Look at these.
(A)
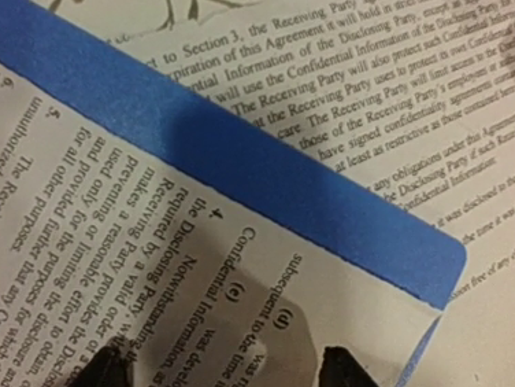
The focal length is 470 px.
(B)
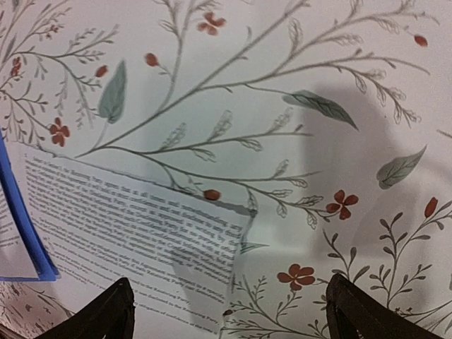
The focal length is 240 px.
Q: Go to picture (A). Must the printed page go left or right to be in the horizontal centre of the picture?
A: left
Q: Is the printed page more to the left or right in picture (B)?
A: left
